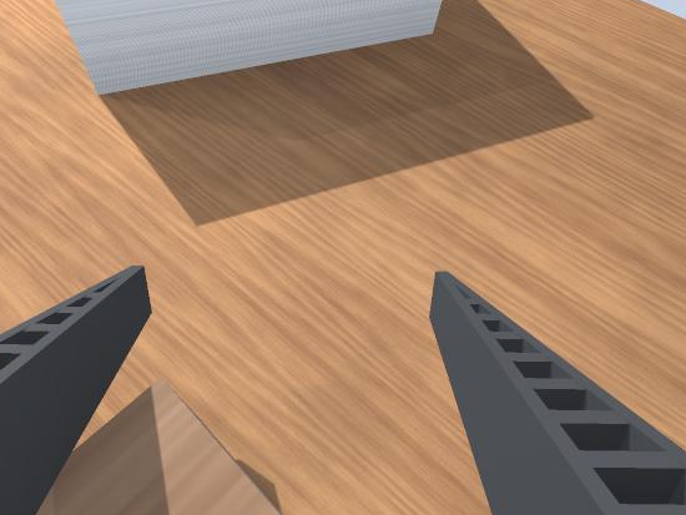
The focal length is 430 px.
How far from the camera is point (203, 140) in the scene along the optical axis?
21.2 cm

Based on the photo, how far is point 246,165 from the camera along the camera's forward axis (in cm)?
20.6

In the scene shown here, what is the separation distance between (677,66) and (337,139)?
236mm

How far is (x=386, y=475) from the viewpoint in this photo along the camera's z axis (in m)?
0.143

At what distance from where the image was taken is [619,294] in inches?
7.45

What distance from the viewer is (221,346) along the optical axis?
160mm

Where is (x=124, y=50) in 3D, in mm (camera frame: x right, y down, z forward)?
(-108, -102, 209)

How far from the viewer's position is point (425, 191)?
209 millimetres

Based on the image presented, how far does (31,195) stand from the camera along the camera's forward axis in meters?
0.185

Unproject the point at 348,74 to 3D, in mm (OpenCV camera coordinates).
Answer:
(3, -106, 250)

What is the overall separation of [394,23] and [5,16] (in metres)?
0.230

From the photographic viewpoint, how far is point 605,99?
26.0cm

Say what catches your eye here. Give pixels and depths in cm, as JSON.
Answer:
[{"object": "cube", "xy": [156, 493], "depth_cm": 9.2}]

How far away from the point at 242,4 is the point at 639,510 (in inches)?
9.49

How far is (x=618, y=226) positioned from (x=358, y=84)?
0.499 feet
